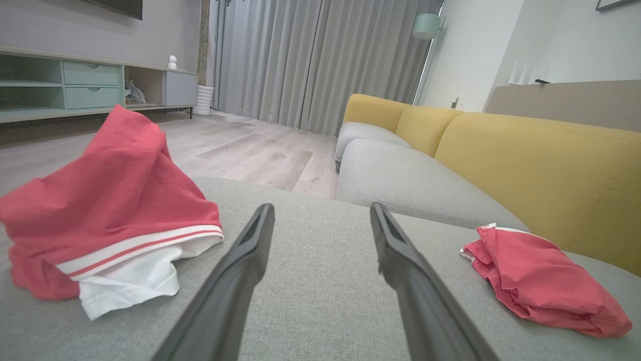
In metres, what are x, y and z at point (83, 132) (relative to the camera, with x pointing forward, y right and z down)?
(1.654, -1.669, -0.418)

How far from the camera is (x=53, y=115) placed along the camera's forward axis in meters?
1.36

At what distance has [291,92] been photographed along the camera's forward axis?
359.1 cm

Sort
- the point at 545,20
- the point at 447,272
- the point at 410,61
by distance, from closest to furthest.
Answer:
the point at 447,272
the point at 545,20
the point at 410,61

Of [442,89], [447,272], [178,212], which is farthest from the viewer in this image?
[442,89]

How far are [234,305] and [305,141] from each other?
2.91 meters

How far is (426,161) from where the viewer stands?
1.25 m

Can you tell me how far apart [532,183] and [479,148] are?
1.354 feet

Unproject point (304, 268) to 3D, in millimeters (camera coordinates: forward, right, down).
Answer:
(290, -18, 91)

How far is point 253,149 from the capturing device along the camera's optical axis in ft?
7.04

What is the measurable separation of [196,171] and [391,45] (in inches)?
124.72

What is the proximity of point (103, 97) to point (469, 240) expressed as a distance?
2299 millimetres

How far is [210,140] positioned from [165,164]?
203.4cm

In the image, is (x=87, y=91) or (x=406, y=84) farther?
(x=406, y=84)

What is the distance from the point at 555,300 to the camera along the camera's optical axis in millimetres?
265

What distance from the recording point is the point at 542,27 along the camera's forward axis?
152.8 centimetres

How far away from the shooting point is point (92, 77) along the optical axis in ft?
5.06

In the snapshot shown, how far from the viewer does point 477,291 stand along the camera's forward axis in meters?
0.30

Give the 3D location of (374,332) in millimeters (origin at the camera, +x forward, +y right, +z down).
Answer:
(230, 52, 134)

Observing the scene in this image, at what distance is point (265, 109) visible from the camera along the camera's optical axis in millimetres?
3693

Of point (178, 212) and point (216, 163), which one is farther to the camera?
point (216, 163)

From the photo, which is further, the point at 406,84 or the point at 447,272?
the point at 406,84

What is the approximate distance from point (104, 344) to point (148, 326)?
3.1 centimetres
